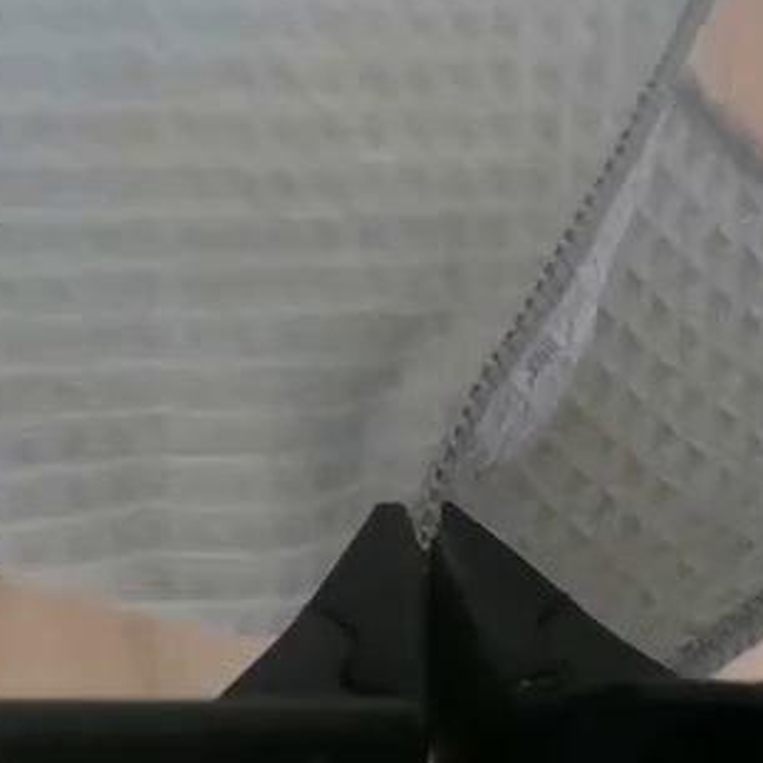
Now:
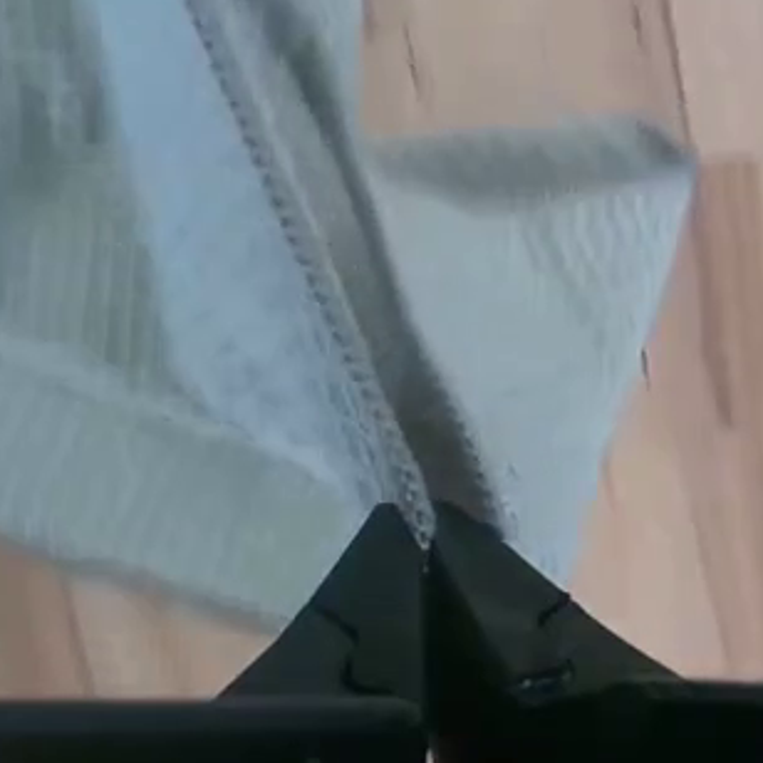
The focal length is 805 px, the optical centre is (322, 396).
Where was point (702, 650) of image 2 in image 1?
hidden
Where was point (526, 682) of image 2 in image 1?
on the gripper
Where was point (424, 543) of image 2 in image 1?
on the gripper
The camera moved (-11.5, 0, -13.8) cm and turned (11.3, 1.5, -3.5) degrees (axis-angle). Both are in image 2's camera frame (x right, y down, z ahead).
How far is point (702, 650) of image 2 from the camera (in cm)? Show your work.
In image 1: hidden, so can't triangulate
Depth by eye ≈ 27.7 cm
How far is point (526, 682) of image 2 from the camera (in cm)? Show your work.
In image 1: it moves with the camera, so can't triangulate
Depth by eye ≈ 6.1 cm
